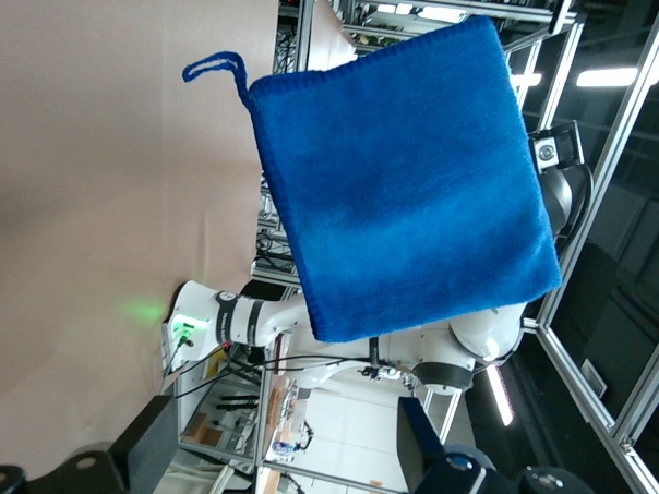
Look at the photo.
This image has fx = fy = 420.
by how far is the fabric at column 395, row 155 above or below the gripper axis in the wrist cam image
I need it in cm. 11.8 cm up
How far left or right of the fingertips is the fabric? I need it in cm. 5.7 cm right
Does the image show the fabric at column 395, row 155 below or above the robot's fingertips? above
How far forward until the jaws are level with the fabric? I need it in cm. 8.8 cm
